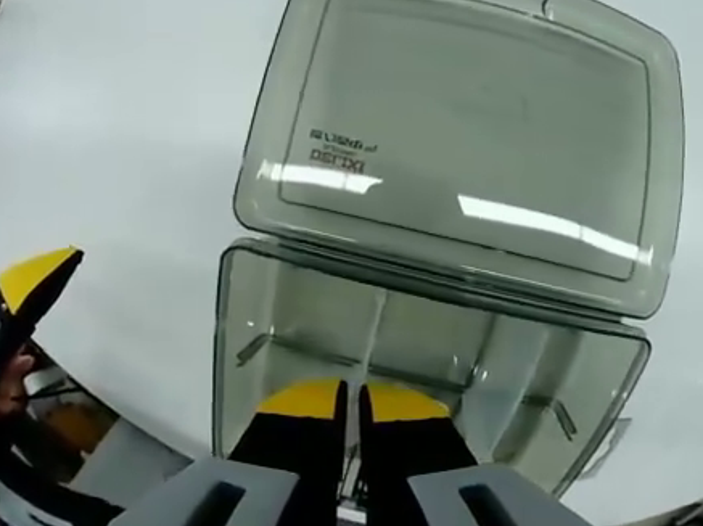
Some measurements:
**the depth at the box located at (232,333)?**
The camera is 12.3 cm from the box located at (232,333).

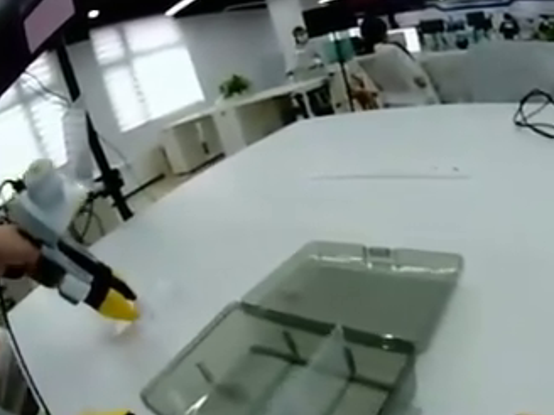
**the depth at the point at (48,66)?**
The camera is 385.4 cm from the point at (48,66).

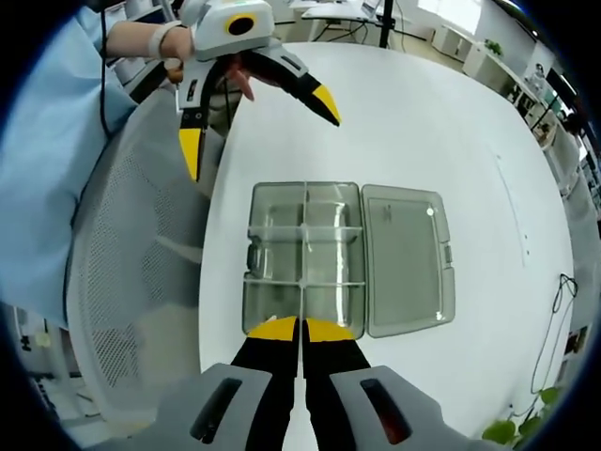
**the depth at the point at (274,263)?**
The camera is 22.9 cm from the point at (274,263).

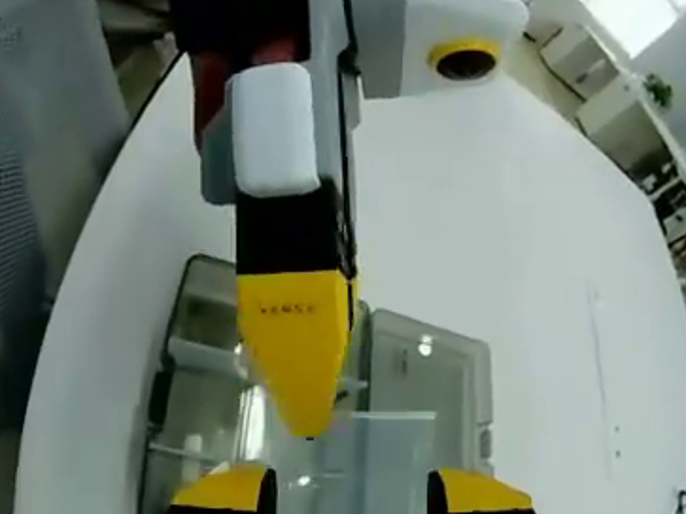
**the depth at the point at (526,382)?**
The camera is 34.9 cm from the point at (526,382).

